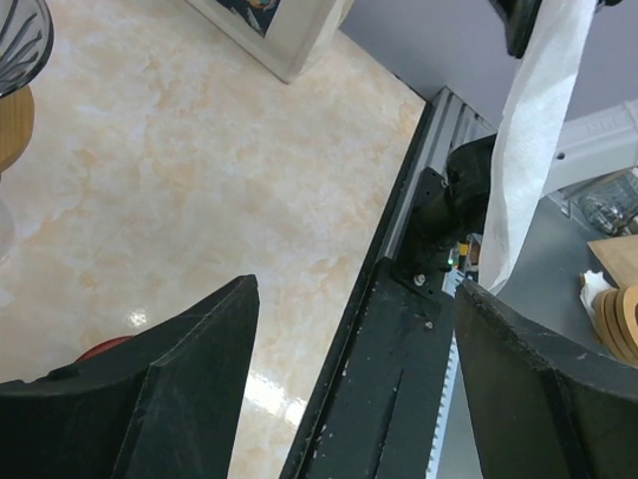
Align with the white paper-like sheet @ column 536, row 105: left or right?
right
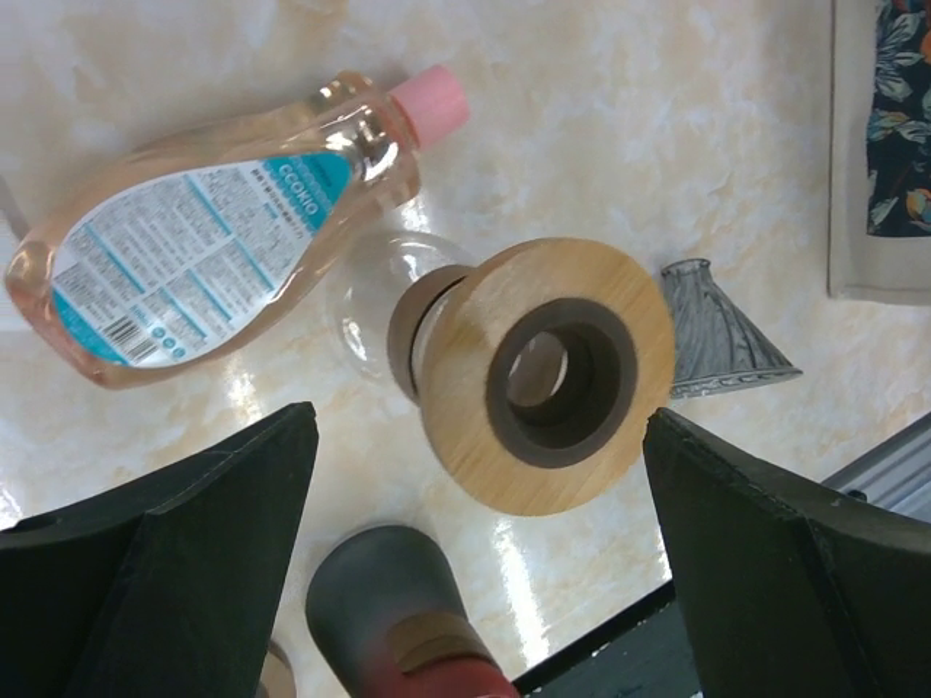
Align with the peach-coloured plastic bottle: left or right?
left
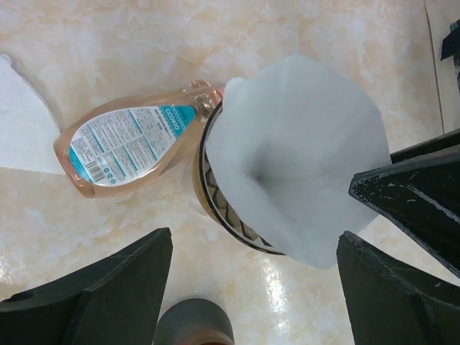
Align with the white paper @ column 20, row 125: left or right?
left
